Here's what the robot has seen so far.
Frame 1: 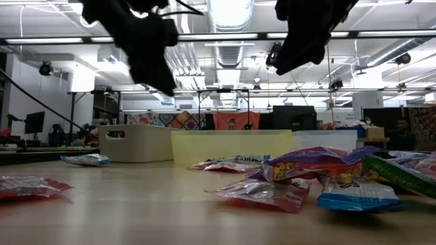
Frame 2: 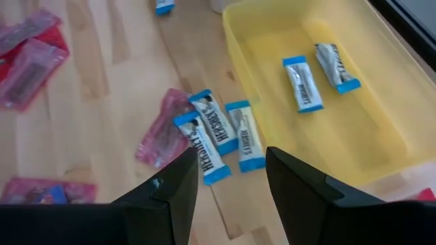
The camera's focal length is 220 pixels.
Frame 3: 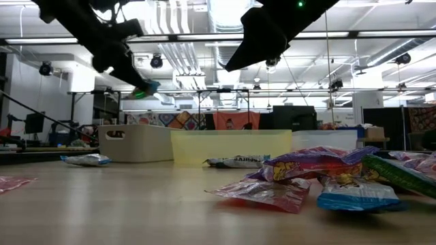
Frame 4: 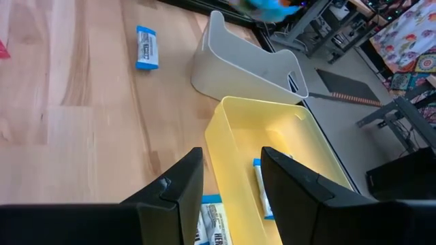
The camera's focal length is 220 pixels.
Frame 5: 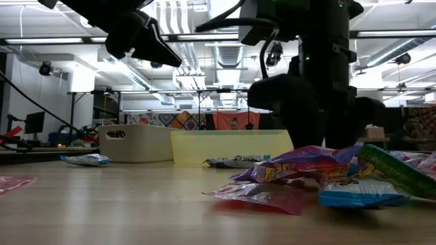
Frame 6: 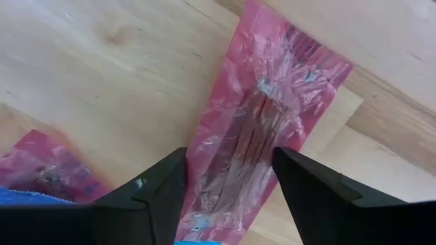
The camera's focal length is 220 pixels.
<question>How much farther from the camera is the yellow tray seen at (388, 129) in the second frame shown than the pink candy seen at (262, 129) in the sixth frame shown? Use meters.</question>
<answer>0.189</answer>
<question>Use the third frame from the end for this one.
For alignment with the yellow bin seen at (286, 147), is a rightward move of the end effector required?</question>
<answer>yes</answer>
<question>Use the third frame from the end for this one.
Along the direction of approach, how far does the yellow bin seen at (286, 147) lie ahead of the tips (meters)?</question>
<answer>0.263</answer>
